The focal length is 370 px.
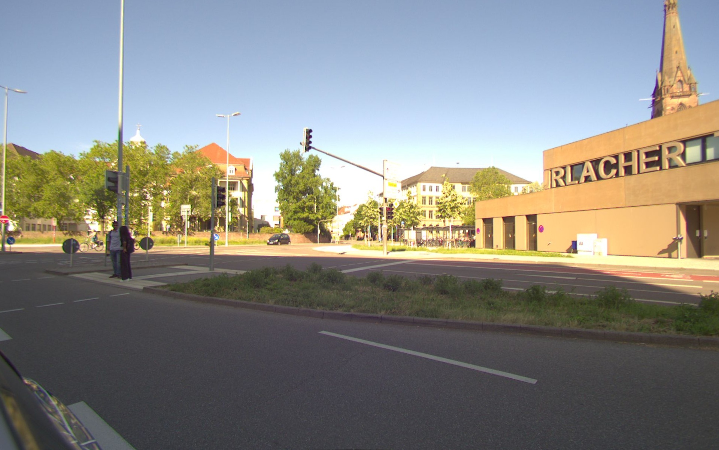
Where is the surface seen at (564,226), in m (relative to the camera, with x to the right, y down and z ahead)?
(14.92, 0.20, 26.46)

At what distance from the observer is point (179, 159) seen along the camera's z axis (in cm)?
7345

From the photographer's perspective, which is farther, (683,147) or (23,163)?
(23,163)

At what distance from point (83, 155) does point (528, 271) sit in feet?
254

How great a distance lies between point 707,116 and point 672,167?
9.03 feet

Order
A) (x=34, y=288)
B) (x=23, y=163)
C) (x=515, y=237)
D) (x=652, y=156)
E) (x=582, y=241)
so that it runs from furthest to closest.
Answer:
(x=23, y=163), (x=515, y=237), (x=582, y=241), (x=652, y=156), (x=34, y=288)

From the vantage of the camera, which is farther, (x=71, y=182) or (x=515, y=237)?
(x=71, y=182)

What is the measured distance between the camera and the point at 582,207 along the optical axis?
2499 cm

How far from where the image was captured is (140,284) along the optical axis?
10.5 meters

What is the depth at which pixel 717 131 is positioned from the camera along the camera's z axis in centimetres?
1765

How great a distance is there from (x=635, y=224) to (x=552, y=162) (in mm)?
7605

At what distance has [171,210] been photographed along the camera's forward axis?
68912 millimetres

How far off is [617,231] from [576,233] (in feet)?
9.76

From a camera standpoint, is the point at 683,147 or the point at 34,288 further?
the point at 683,147

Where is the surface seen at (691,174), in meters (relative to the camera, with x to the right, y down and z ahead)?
(16.97, -2.38, 18.80)

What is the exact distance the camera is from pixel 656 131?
2046 centimetres

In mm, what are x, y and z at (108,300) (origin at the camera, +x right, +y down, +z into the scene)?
(-5386, 1638, 8213)

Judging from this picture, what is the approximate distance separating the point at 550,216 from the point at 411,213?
39.9ft

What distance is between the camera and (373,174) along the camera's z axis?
23.8 m

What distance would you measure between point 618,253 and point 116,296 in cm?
2548

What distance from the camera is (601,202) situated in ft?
77.6

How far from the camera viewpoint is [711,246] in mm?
19780

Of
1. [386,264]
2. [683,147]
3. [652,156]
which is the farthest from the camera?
[652,156]
